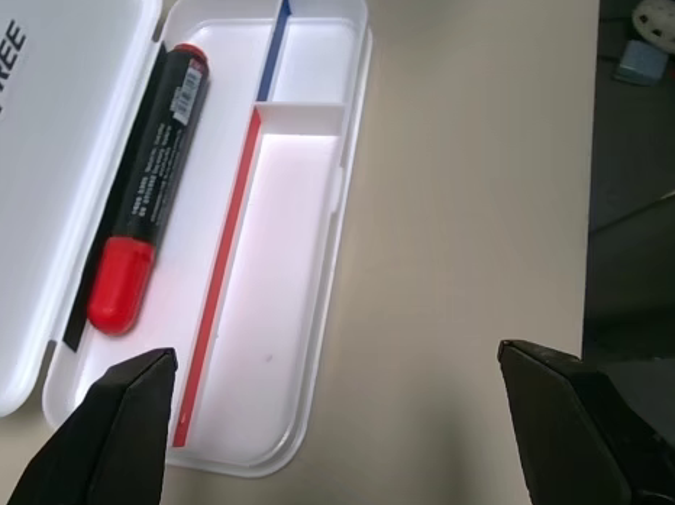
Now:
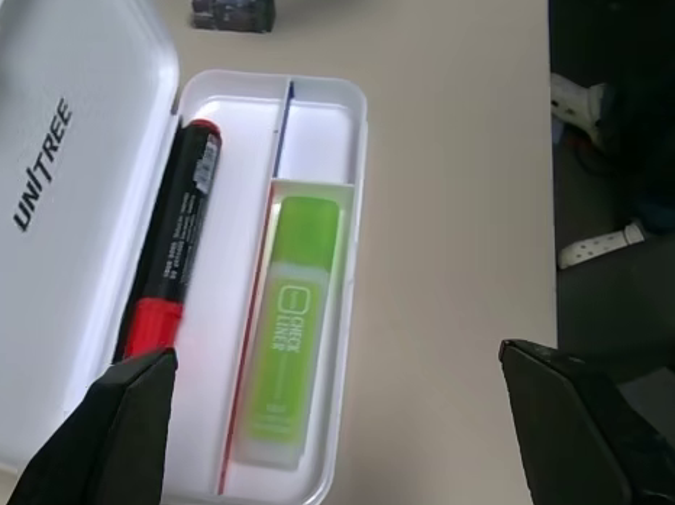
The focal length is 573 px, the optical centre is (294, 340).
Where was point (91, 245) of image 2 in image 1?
[56, 181]
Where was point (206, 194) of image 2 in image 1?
[185, 125]
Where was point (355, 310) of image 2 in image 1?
[346, 245]
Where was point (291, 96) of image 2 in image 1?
[287, 12]
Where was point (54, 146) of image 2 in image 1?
[3, 73]
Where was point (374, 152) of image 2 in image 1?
[379, 69]
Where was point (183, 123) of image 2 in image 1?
[165, 50]
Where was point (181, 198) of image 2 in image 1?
[156, 130]
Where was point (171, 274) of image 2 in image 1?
[140, 211]
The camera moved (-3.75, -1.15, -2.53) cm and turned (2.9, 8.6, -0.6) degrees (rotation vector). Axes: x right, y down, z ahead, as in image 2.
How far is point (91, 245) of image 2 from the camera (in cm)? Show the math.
In image 1: (56, 181)
Lens distortion: small
With the camera's turn undone = (56, 181) rotated by (-2.9, -8.6, 0.6) degrees = (-47, 198)
Disparity in x = -47 - 91 = -138 px
Pixels from centre = -47 - 294 = -341 px
Depth = (focal length * move right - pixels from centre * move ahead) / disparity = (573 * (-3.75) - (-341) * (-2.53)) / (-138) = (-2148.75 - 862.73) / (-138) = -3011.48 / (-138) = 21.8 cm
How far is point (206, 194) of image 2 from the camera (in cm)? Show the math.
In image 1: (185, 125)
Lens distortion: small
With the camera's turn undone = (185, 125) rotated by (-2.9, -8.6, 0.6) degrees = (98, 148)
Disparity in x = 98 - 206 = -108 px
Pixels from centre = 98 - 294 = -196 px
Depth = (focal length * move right - pixels from centre * move ahead) / disparity = (573 * (-3.75) - (-196) * (-2.53)) / (-108) = (-2148.75 - 495.88) / (-108) = -2644.63 / (-108) = 24.5 cm
